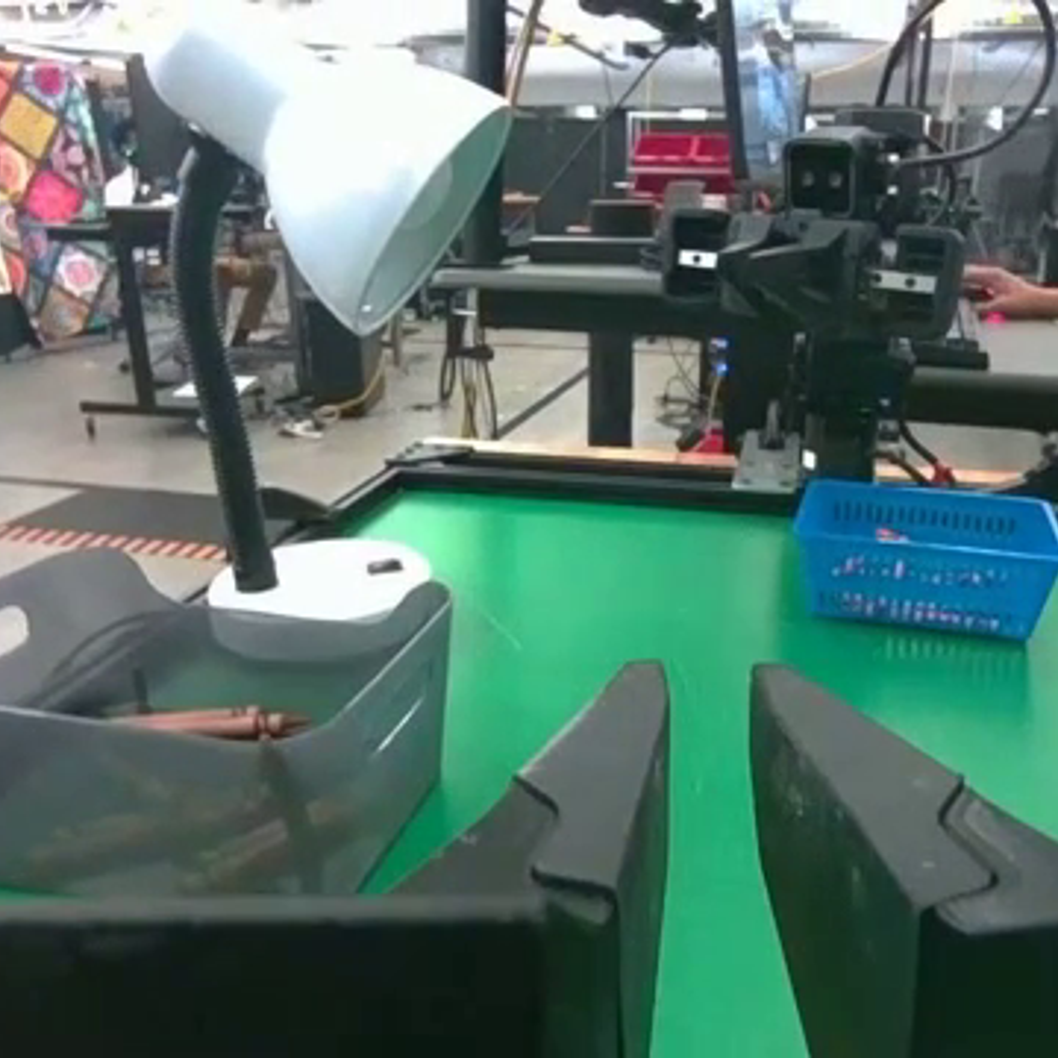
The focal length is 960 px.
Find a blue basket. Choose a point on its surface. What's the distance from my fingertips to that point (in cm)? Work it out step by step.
Where the fingertips would meet: pixel (714, 704), depth ≈ 11.0 cm
Blue basket: pixel (927, 556), depth ≈ 53.8 cm
Forward = object depth - fingertip depth = 53.8 - 11.0 = 42.8 cm
Right of the fingertips ≈ 16.0 cm
Down from the fingertips ≈ -0.9 cm
Straight-line distance = √(forward² + right² + down²) = √(42.8² + 16.0² + (-0.9)²) = 45.7 cm
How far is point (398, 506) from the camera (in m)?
0.760
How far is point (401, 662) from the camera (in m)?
0.348
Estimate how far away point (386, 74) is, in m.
0.421
